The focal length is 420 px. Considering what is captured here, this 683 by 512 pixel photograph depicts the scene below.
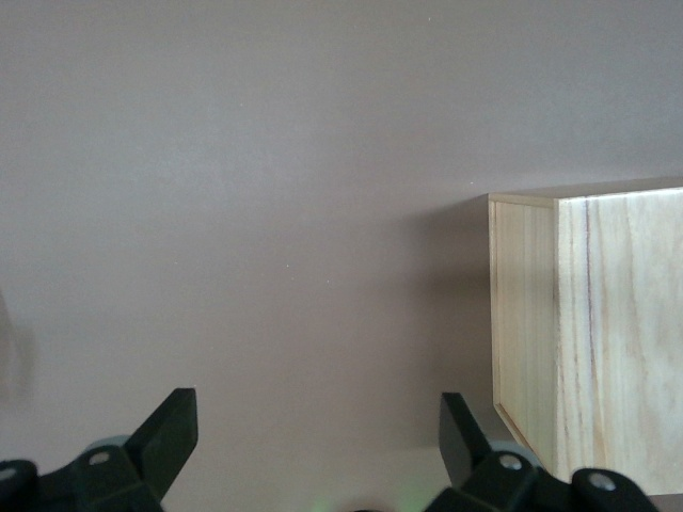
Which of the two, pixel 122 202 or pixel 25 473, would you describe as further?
pixel 122 202

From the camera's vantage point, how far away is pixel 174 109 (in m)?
0.597

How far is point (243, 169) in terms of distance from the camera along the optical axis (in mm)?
612

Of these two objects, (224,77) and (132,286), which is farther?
(132,286)

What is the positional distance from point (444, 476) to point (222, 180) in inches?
23.87

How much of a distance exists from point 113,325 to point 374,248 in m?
0.433

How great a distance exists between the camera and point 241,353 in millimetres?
664

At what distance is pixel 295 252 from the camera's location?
24.94 inches

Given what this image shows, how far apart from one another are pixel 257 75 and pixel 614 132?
523 millimetres

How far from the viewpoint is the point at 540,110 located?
59.4 centimetres

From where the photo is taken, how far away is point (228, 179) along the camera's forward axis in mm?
614

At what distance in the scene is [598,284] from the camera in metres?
0.421

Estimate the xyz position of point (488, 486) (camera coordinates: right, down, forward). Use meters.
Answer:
(0.033, 0.053, 0.096)

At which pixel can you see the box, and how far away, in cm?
[599,340], 43.2 cm

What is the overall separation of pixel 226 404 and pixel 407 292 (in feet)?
1.144

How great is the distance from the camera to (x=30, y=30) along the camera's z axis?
0.579 metres

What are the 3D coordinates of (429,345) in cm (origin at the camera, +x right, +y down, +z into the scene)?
(13.5, 13.5, 65.8)
